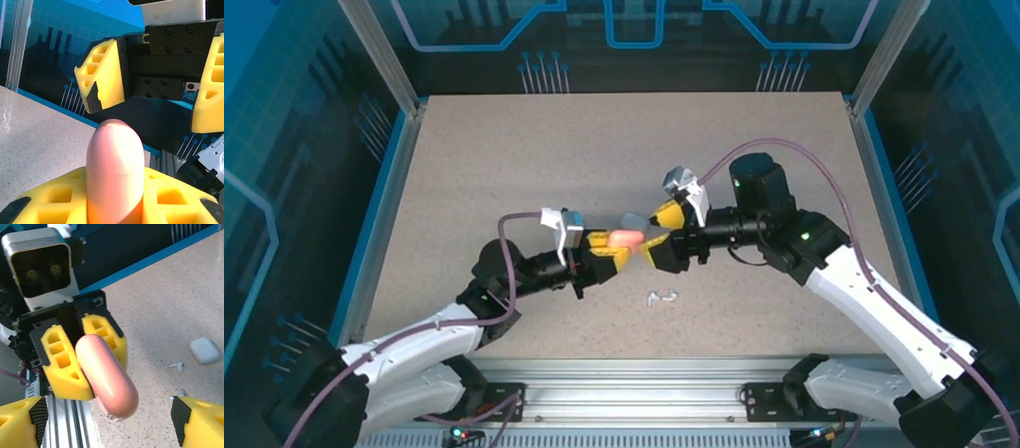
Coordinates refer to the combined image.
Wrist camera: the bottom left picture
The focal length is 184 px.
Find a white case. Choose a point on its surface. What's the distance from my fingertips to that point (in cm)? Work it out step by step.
Where the fingertips would meet: at (109, 405), depth ~ 9.3 cm
White case: at (205, 351), depth ~ 37.7 cm
Forward = object depth - fingertip depth = 37.7 - 9.3 = 28.4 cm
Right of the fingertips ~ 20.3 cm
Down from the fingertips ~ -0.6 cm
Total distance = sqrt(forward**2 + right**2 + down**2) = sqrt(28.4**2 + 20.3**2 + (-0.6)**2) = 34.9 cm
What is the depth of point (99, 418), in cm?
38.5
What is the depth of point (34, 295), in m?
0.147
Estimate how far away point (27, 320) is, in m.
0.164
